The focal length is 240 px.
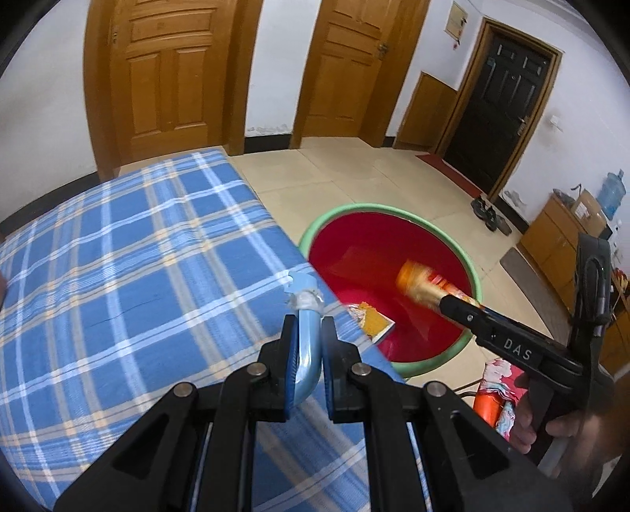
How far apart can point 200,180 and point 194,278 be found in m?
0.155

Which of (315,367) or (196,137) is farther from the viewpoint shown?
(196,137)

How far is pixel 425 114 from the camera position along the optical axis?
6.434ft

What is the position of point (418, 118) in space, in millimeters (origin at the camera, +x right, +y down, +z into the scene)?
(1082, -1443, 1978)

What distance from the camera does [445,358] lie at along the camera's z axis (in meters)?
0.215

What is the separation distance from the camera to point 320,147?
1.756 metres

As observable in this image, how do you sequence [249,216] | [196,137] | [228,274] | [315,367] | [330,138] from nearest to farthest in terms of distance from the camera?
[315,367]
[228,274]
[249,216]
[196,137]
[330,138]

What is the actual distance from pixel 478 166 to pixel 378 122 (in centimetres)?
128.2

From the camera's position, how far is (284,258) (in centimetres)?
22.4

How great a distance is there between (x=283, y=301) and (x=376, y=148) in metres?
2.219

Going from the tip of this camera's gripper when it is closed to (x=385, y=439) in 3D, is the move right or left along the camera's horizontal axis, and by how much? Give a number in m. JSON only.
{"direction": "right", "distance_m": 0.020}

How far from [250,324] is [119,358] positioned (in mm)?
114

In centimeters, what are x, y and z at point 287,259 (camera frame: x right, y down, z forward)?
(-2.3, -0.1, 22.4)

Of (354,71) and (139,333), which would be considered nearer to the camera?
(139,333)

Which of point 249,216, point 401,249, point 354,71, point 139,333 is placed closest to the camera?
point 139,333

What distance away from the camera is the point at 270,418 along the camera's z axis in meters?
0.066

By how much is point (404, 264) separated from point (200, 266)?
0.329m

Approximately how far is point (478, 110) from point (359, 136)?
1.486m

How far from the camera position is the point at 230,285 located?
195 mm

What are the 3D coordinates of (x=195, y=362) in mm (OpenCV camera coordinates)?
(-84, 73, 149)

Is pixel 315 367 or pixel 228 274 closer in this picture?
pixel 315 367

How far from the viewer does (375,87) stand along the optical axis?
68.09 inches

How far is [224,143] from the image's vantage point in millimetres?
1476

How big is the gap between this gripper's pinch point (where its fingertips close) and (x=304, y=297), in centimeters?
1.7

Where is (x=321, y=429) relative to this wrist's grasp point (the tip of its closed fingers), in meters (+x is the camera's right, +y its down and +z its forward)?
(0.006, 0.080, 0.005)

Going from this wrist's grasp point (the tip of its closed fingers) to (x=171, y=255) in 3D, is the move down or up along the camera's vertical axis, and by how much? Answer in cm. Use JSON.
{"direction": "up", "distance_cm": 3.9}

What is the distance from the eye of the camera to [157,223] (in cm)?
22.2
